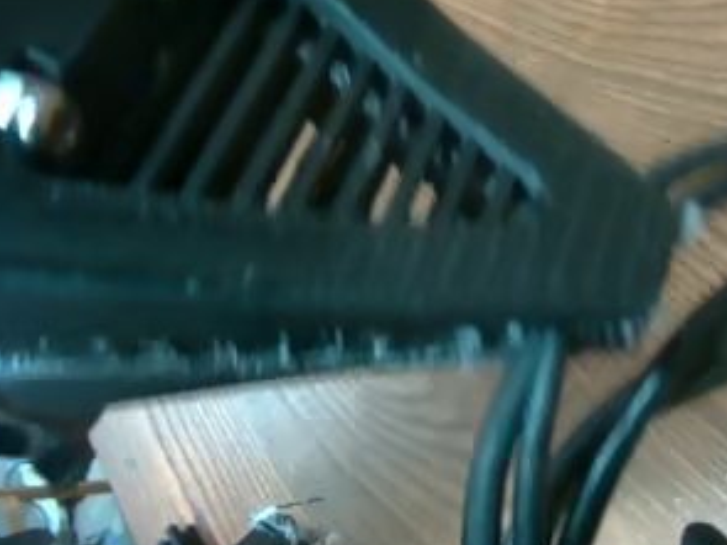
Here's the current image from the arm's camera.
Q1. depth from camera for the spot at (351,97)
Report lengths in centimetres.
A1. 9.1 cm.

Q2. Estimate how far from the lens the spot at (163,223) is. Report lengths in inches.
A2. 3.0 in.

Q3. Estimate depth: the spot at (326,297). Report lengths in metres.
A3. 0.077 m.

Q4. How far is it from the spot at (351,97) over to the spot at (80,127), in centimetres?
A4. 2.8 cm.

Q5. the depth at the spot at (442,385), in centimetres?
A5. 46.4 cm.

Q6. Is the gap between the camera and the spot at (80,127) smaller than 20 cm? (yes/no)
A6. Yes.

